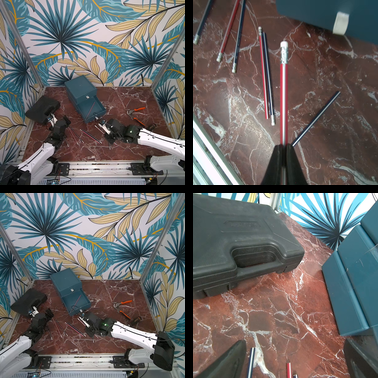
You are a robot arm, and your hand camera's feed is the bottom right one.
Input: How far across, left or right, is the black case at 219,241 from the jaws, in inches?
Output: Left 4.8 inches.
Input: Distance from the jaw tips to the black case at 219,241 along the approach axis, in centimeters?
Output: ~11.5 centimeters.
